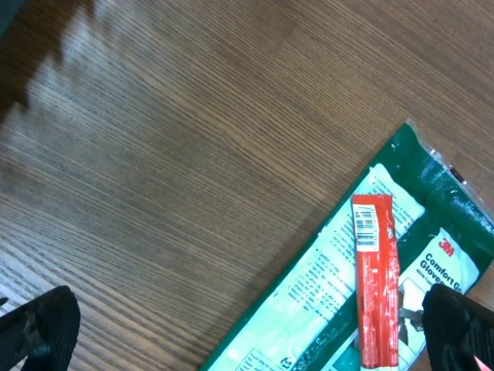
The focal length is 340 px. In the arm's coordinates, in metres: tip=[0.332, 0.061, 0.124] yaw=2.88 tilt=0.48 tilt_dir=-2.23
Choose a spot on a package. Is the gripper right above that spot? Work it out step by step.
Package: at (294, 333)
Going straight down, the gripper lands at: (212, 232)
Gap right in the image ~ 0.056 m
Gap up in the image ~ -0.070 m
Image right, in the arm's axes = (cos(yaw), sin(yaw)) = (cos(2.88), sin(2.88)) = (-0.966, 0.259)
Image up, in the arm's axes = (-sin(yaw), cos(yaw)) = (-0.259, -0.966)
Move = gap right * image right + gap up * image up = 0.056 * (-0.966, 0.259) + (-0.070) * (-0.259, -0.966) = (-0.036, 0.082) m
Goal = tip + move = (0.332, 0.061) + (-0.036, 0.082) = (0.296, 0.143) m
Length of the move = sqrt((-0.036)**2 + 0.082**2) = 0.090 m
Lined up (within 0.02 m)? 0.090 >= 0.02, so no
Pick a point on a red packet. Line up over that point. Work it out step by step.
Red packet: at (377, 254)
Going straight down, the gripper lands at: (212, 232)
Gap right in the image ~ 0.110 m
Gap up in the image ~ -0.014 m
Image right, in the arm's axes = (cos(yaw), sin(yaw)) = (cos(2.88), sin(2.88)) = (-0.966, 0.259)
Image up, in the arm's axes = (-sin(yaw), cos(yaw)) = (-0.259, -0.966)
Move = gap right * image right + gap up * image up = 0.110 * (-0.966, 0.259) + (-0.014) * (-0.259, -0.966) = (-0.103, 0.042) m
Goal = tip + move = (0.332, 0.061) + (-0.103, 0.042) = (0.229, 0.103) m
Length of the move = sqrt((-0.103)**2 + 0.042**2) = 0.111 m
Lined up before moving (within 0.02 m)? 0.111 >= 0.02, so no
